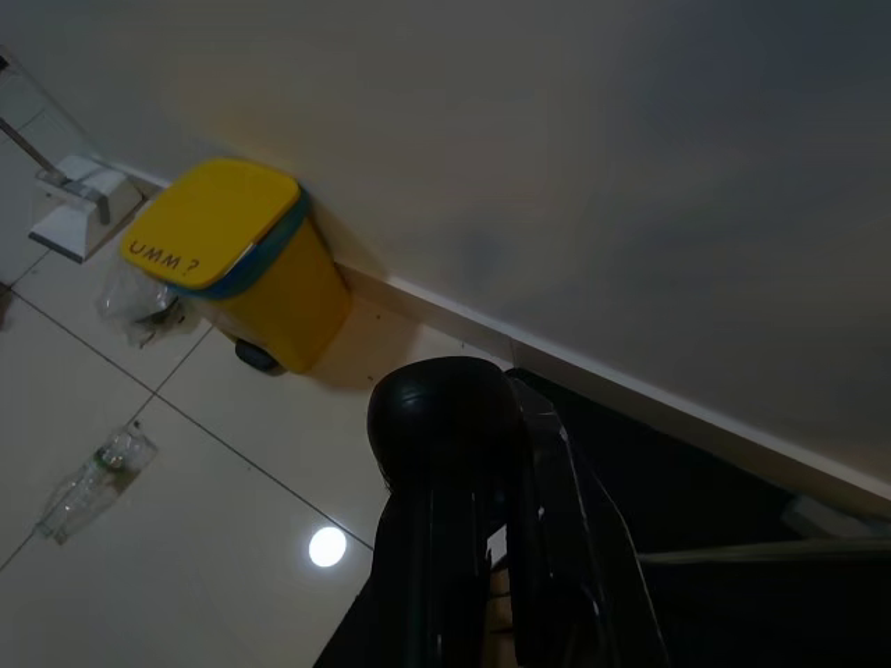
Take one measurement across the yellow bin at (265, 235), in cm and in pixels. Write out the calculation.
Physical span ≈ 19.1 cm
Endpoints: (213, 306), (300, 190)
Span in the image = sqrt((300 - 213)^2 + (306 - 190)^2) = 145 px
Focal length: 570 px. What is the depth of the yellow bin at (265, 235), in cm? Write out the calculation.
Depth = focal length * physical span / span in the image = 570 * 19.1 / 145 = 75.1 cm
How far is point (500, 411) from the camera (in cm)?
8.5
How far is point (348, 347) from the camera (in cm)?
91.5
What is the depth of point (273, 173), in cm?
76.5
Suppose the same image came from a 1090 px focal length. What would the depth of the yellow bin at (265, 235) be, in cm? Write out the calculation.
Depth = focal length * physical span / span in the image = 1090 * 19.1 / 145 = 143.6 cm
